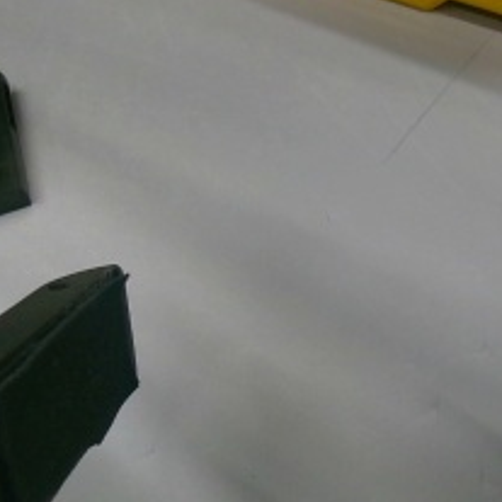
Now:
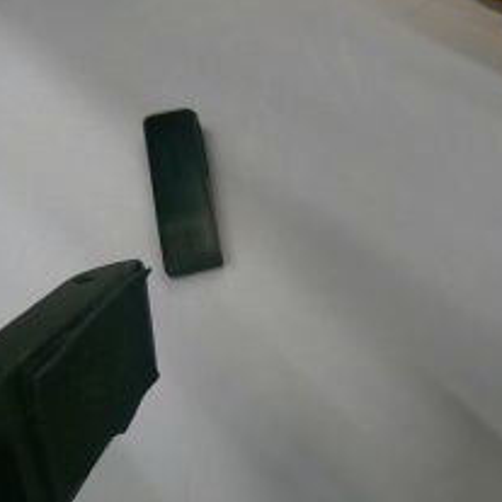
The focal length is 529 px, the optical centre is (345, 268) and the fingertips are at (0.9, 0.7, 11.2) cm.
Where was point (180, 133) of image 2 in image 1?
out of view
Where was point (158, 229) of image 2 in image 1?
out of view
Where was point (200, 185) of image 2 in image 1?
[5, 135]
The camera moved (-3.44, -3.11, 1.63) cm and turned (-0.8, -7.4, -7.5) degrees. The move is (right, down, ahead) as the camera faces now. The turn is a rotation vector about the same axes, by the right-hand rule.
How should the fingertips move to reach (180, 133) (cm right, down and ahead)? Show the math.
Match in image 1: out of view, so can't triangulate
Depth ≈ 16.9 cm
Right of the camera = (x - centre x) × depth / focal length = (180 - 345) × 16.9 / 529 = -5.3 cm
Down from the camera = (y - centre y) × depth / focal length = (133 - 268) × 16.9 / 529 = -4.3 cm
From the fingertips = (right, down, depth) - fingertips = (-5.3, -4.3, 16.9) - (0.9, 0.7, 11.2) = (-6.2, -5.0, 5.7) cm
Would closing now pinch that exact spot? no
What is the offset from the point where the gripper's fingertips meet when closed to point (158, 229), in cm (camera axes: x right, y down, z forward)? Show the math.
Match in image 1: out of view, so can't triangulate
Depth ≈ 14.9 cm
Right of the camera = (x - centre x) × depth / focal length = (158 - 345) × 14.9 / 529 = -5.3 cm
Down from the camera = (y - centre y) × depth / focal length = (229 - 268) × 14.9 / 529 = -1.1 cm
From the fingertips = (right, down, depth) - fingertips = (-5.3, -1.1, 14.9) - (0.9, 0.7, 11.2) = (-6.2, -1.8, 3.7) cm
Would closing now pinch that exact spot? no
